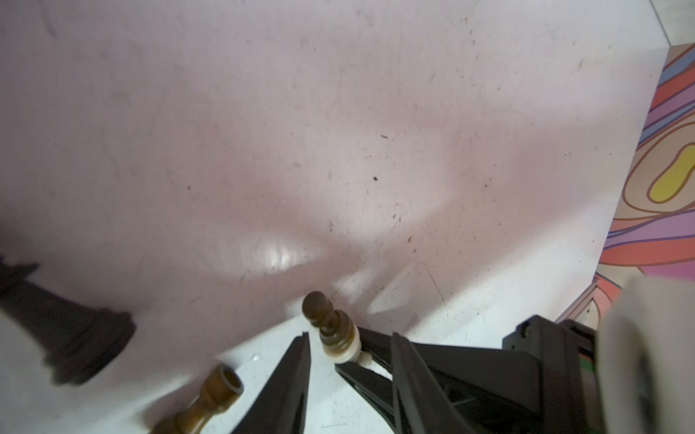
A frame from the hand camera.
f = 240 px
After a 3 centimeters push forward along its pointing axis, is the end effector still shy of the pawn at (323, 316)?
No
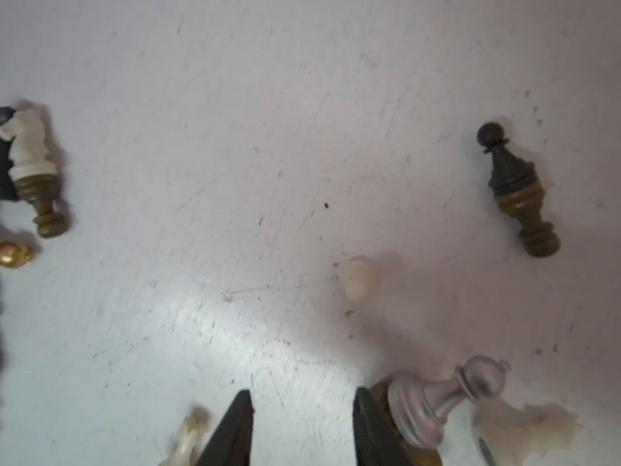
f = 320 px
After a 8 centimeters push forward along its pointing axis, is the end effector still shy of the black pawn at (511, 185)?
No
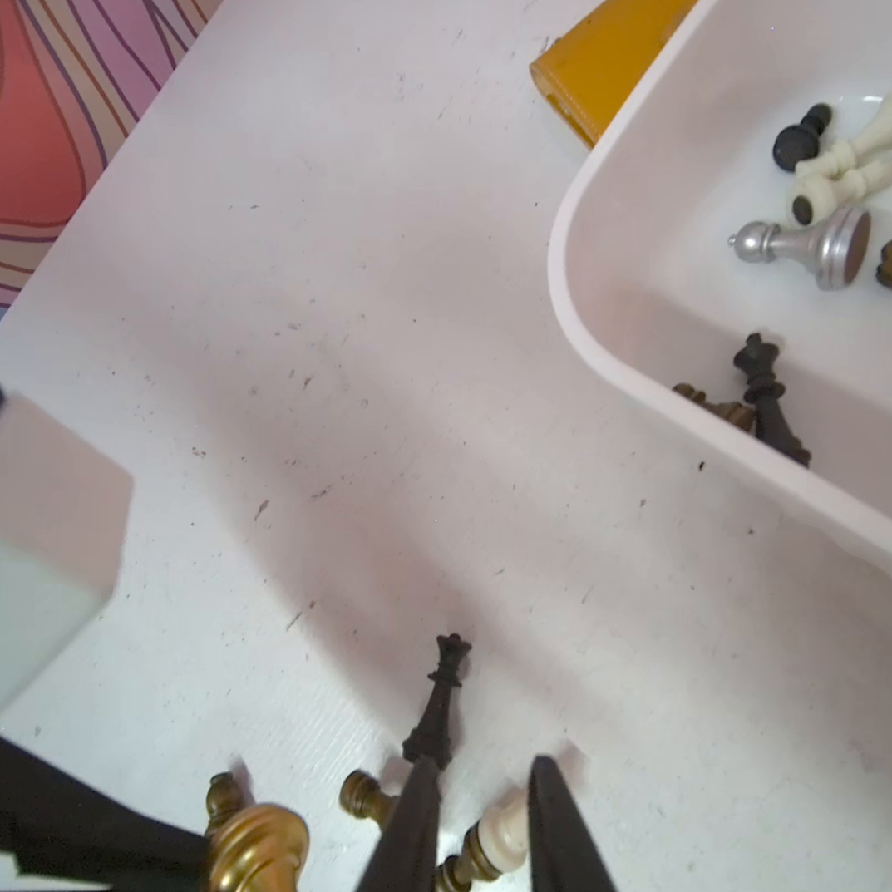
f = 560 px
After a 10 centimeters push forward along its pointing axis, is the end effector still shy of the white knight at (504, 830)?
No
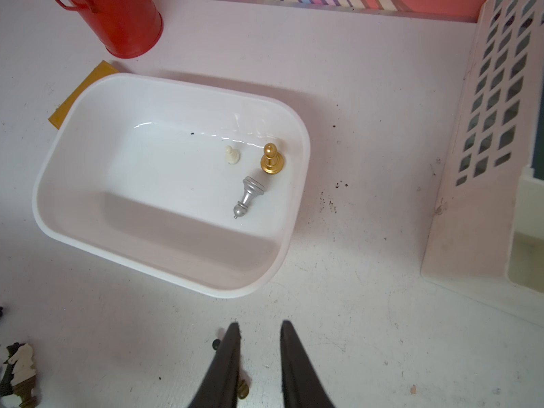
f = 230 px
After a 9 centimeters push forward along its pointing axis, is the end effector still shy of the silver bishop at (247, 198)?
Yes
